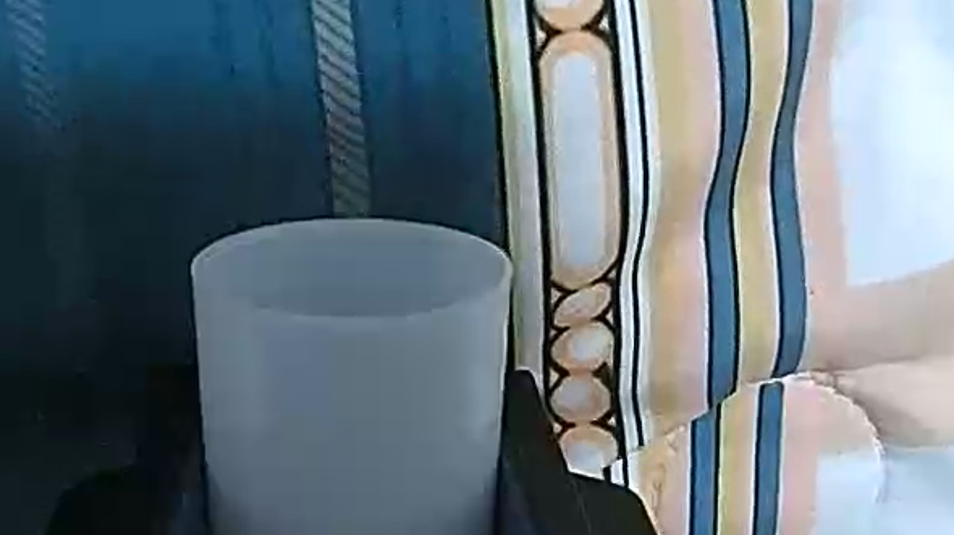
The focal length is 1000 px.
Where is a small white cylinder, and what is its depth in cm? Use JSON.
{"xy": [350, 340], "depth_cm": 8.4}
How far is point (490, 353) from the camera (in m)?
0.09
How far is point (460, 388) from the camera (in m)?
0.09
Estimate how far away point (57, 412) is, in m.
0.11
